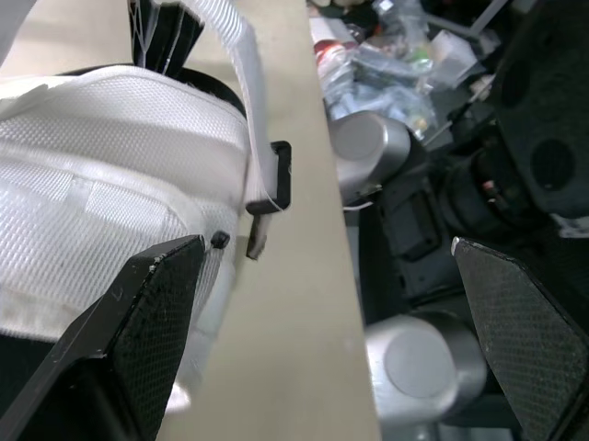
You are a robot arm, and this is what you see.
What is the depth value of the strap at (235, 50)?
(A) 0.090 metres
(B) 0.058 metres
(A)
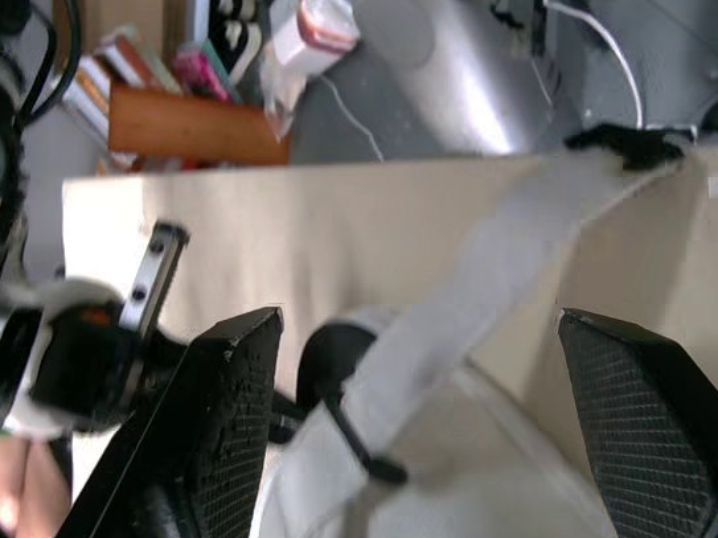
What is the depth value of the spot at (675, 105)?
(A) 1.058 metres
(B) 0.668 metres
(B)
